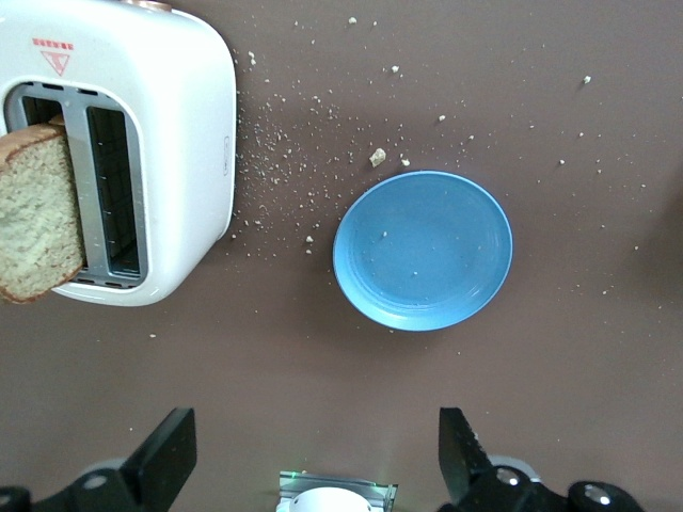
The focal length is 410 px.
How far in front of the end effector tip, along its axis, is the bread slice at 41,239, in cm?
12.3 cm
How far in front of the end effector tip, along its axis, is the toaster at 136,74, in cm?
10.8 cm
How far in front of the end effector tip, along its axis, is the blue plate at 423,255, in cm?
32.0 cm
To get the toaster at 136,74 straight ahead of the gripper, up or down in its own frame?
up
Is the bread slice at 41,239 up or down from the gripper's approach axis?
up
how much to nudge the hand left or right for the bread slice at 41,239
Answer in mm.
left 199 mm
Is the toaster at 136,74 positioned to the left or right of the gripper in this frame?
left
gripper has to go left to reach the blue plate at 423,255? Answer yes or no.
no
